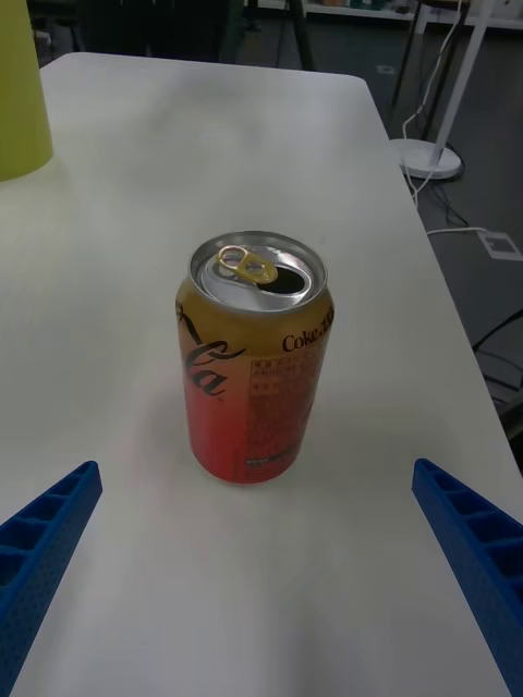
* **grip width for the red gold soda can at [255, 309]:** 0.059 meters
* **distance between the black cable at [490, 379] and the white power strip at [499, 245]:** 0.882 meters
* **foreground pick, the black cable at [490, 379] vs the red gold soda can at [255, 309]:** the red gold soda can
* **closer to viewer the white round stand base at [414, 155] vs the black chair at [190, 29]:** the black chair
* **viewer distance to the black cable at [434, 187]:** 2.324 meters
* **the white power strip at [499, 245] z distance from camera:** 1.953 meters
